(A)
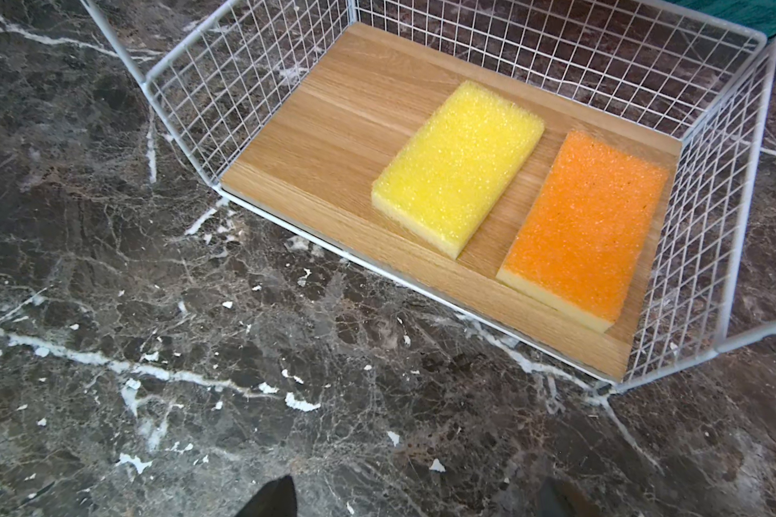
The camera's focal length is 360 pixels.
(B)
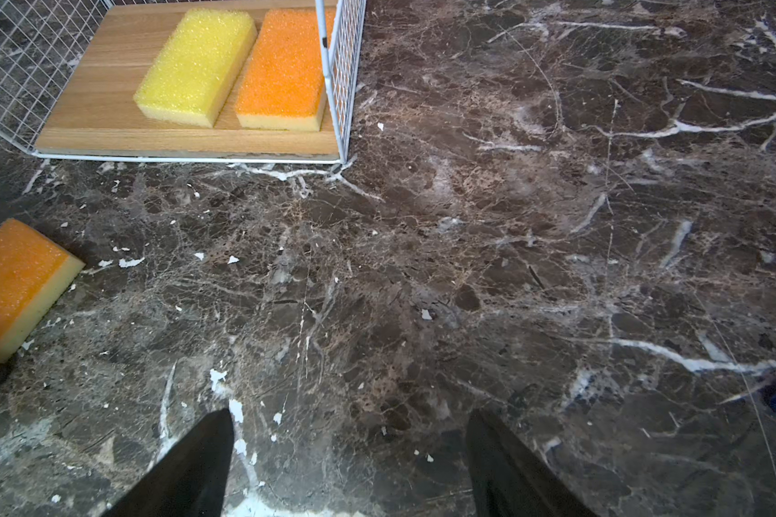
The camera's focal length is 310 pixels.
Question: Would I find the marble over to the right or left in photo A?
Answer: left

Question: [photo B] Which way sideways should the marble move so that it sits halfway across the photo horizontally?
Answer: left

